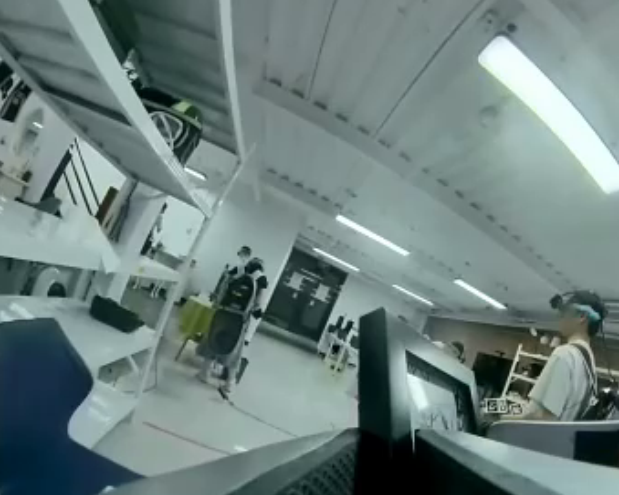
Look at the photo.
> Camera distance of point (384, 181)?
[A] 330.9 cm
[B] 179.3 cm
[A]
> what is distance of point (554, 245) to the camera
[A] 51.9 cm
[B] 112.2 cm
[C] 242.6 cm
[C]
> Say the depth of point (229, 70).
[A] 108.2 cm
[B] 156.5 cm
[A]
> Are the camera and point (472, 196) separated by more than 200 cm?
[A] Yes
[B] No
[A]
